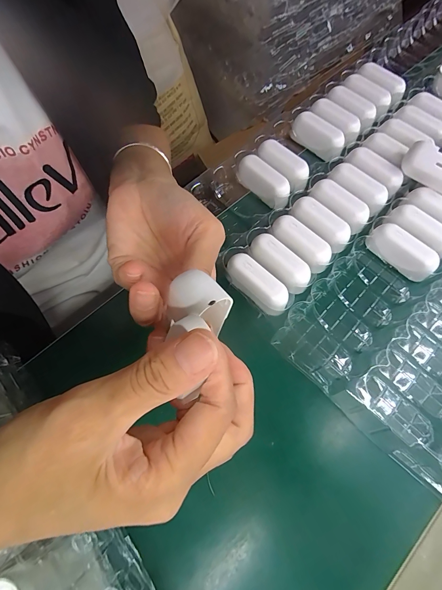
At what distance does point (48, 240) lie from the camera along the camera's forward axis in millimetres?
257

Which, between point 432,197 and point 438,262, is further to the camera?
point 432,197

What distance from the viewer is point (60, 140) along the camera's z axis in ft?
0.722

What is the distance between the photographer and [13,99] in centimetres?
18.2

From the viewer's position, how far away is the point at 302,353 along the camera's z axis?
0.836ft

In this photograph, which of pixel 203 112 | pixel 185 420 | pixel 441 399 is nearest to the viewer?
pixel 185 420

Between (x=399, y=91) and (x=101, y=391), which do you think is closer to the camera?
(x=101, y=391)

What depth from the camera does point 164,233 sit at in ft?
0.660

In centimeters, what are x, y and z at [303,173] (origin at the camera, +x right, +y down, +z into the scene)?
(8.6, -12.5, 30.4)

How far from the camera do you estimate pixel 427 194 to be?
292 mm

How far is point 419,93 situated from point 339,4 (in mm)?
614

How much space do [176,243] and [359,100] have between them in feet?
0.994

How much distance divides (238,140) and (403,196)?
0.662 m

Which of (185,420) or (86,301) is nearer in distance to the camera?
(185,420)

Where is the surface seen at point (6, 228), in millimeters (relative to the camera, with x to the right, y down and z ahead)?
(-163, -51, 224)

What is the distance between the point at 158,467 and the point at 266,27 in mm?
822

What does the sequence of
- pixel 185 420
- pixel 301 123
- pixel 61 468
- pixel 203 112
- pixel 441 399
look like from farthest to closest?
1. pixel 203 112
2. pixel 301 123
3. pixel 441 399
4. pixel 185 420
5. pixel 61 468

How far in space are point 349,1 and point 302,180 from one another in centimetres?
80.3

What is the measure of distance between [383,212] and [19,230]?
1.082ft

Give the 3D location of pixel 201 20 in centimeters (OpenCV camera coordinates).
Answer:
(-5.1, -71.0, 76.6)

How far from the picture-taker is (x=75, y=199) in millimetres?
255

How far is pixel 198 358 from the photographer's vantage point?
10.4 cm

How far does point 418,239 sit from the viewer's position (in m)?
0.271
